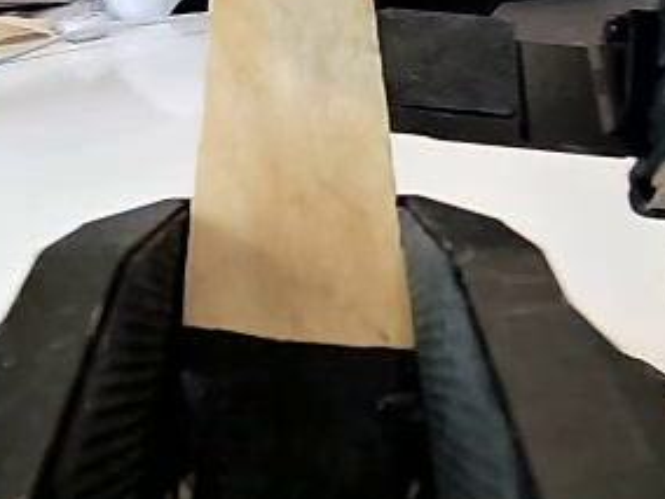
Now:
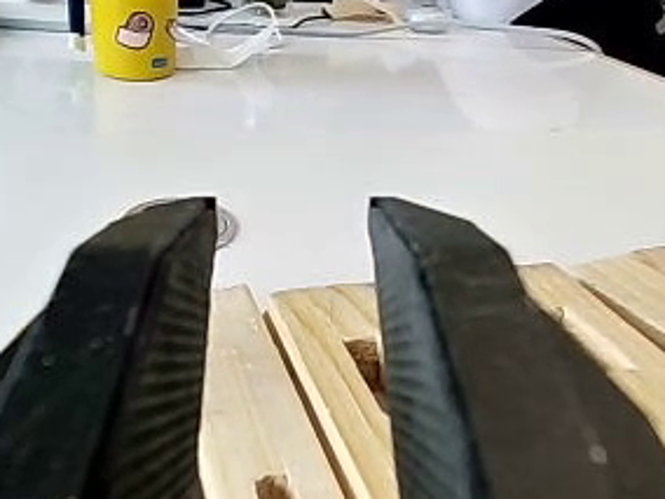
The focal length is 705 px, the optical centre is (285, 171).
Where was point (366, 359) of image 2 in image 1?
out of view
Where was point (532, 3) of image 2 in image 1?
out of view
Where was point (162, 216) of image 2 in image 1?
on the gripper
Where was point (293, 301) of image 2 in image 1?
out of view
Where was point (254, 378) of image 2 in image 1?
out of view
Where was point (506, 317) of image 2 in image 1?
on the gripper
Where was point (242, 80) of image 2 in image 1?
out of view
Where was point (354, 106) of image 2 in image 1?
out of view
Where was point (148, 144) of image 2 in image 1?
out of view
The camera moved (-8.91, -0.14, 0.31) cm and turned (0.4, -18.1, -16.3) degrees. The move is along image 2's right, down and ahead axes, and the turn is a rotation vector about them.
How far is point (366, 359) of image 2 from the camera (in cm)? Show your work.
Same point in image 1: out of view, so can't triangulate
Depth by eye ≈ 24.4 cm
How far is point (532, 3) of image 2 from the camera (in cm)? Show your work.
Same point in image 1: out of view, so can't triangulate
Depth by eye ≈ 92.3 cm
